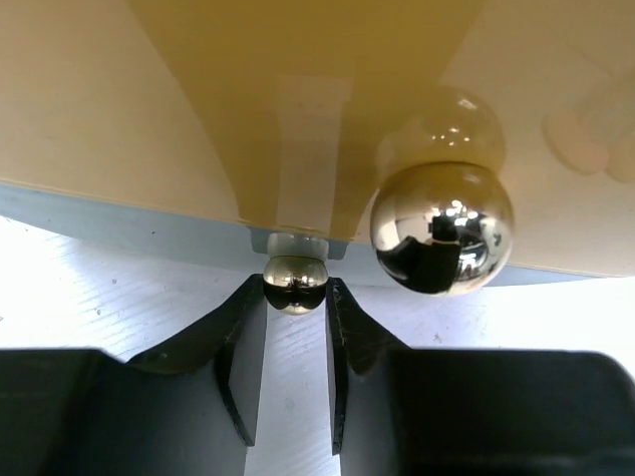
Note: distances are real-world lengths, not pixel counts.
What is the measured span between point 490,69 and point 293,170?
0.169ft

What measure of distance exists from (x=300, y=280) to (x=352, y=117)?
0.207ft

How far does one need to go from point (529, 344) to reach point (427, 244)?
19.0cm

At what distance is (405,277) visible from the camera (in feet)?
0.32

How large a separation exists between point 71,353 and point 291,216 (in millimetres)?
95

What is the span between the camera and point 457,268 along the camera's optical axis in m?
0.09

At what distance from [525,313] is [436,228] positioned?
7.44 inches

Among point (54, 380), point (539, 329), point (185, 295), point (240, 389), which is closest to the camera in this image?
point (54, 380)

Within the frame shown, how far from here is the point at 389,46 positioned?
6.8 cm

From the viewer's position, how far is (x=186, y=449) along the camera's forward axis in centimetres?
6.2

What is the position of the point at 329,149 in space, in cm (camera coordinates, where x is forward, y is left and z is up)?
(9.4, -0.3, 2.1)

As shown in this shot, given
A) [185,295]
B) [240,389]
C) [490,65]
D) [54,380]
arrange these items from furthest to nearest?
[185,295], [240,389], [490,65], [54,380]

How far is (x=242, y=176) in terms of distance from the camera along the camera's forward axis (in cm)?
10.9

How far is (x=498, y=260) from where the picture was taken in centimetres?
9.3

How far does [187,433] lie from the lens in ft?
0.20

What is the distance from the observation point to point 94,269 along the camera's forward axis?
0.542ft

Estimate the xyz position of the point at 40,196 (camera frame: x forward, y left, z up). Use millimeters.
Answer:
(128, 92, 14)

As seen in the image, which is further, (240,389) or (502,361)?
(240,389)

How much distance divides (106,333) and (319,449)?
0.354 ft

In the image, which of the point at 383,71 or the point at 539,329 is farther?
the point at 539,329

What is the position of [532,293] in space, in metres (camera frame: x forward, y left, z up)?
(0.247, -0.135, -0.035)

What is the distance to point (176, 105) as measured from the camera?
8.6cm

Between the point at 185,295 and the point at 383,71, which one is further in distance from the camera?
the point at 185,295
